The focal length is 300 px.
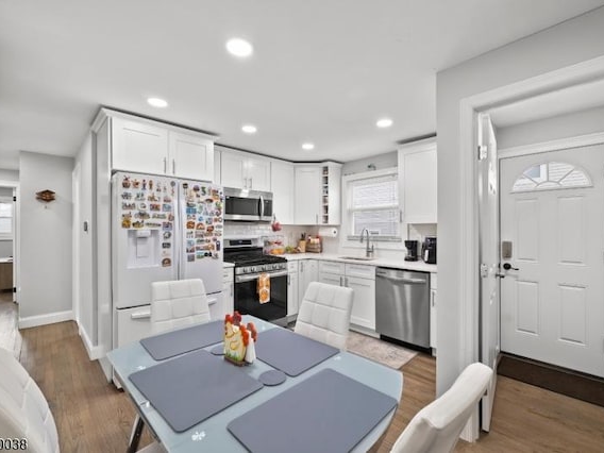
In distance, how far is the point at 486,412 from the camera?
6.36ft

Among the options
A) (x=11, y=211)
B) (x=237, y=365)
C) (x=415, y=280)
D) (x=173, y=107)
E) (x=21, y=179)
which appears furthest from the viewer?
(x=11, y=211)

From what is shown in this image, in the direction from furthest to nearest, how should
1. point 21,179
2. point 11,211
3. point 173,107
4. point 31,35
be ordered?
point 11,211, point 21,179, point 173,107, point 31,35

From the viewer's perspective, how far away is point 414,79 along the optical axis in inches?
84.4

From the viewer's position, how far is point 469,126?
1.87m

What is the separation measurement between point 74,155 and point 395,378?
203 inches

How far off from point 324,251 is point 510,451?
3.51 metres

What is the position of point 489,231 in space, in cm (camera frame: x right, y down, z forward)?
(139, 4, 216)

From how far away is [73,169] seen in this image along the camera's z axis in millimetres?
4519

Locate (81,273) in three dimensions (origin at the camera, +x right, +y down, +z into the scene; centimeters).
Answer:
(-279, 60, 385)

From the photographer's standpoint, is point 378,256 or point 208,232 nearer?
point 208,232

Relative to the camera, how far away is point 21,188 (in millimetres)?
4172

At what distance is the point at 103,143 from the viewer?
2867mm

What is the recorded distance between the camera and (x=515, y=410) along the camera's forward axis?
218 cm

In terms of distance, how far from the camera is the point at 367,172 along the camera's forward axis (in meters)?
4.44

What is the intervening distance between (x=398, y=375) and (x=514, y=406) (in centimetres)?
169

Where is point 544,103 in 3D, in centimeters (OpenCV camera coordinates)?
(210, -106, 251)

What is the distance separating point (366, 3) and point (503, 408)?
9.40 ft

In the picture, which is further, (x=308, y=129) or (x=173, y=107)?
(x=308, y=129)

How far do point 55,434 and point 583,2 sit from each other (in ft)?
9.75

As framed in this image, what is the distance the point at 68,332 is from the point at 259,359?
3.94 meters

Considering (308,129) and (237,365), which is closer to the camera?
(237,365)

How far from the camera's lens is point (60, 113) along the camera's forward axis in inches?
111
